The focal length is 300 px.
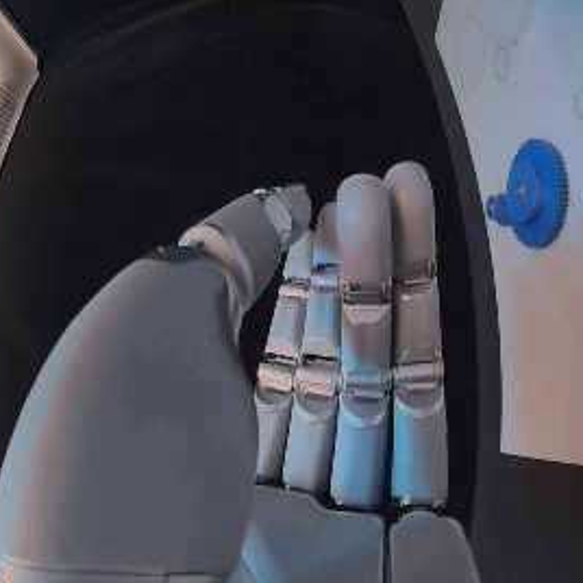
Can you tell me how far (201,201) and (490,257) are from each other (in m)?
0.552

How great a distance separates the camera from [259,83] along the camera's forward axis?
680 millimetres

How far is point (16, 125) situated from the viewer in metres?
1.054

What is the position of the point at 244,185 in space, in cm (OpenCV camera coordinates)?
(-9.6, -18.2, 61.1)

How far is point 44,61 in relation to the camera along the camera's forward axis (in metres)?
1.174

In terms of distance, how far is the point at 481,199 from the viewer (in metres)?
0.279

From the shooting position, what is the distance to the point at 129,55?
88.0cm

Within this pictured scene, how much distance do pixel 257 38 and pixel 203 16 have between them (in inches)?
11.55

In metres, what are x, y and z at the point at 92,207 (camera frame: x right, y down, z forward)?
(-0.565, -0.206, 0.709)

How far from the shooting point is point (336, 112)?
604 mm

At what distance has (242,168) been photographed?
0.620 meters

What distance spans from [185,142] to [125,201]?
0.678ft

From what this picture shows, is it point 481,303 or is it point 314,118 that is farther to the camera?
point 314,118

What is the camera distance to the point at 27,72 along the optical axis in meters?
1.105

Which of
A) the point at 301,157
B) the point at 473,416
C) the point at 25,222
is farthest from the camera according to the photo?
the point at 25,222

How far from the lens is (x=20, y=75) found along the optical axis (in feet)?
3.496

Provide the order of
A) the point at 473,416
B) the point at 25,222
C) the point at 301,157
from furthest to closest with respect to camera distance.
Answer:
the point at 25,222 > the point at 301,157 > the point at 473,416

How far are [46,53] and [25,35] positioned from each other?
191 mm

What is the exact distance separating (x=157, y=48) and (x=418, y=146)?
2.911 feet

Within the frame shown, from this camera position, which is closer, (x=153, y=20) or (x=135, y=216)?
(x=135, y=216)

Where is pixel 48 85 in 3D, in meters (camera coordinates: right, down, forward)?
(-1.194, -0.899, 1.038)

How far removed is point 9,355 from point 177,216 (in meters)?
0.722

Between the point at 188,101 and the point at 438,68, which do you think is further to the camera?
the point at 188,101
